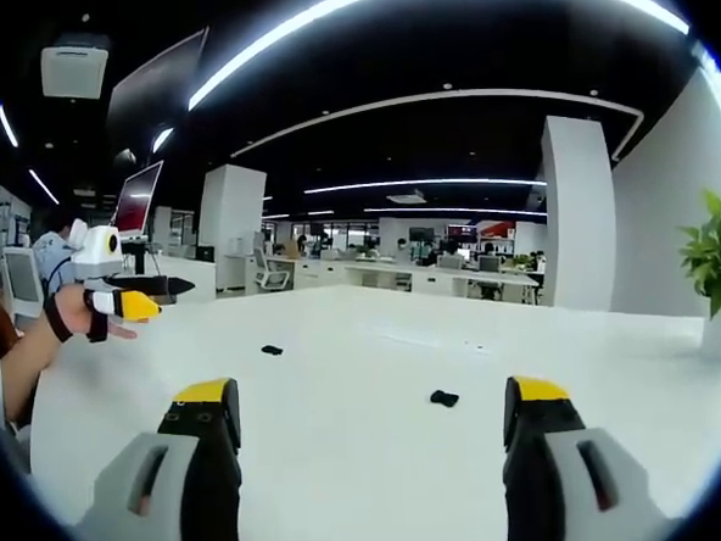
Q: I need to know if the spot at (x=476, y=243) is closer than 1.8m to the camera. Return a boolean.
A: false
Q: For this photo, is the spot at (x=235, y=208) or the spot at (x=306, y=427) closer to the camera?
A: That's the spot at (x=306, y=427).
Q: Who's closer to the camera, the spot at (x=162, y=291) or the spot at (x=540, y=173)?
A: That's the spot at (x=162, y=291).
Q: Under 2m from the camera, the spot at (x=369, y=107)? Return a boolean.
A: false
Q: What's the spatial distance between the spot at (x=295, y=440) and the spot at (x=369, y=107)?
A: That's roughly 3.22m.
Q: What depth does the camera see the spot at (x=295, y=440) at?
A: 0.18m or so.
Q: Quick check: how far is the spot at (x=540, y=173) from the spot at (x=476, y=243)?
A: Approximately 1.79m.
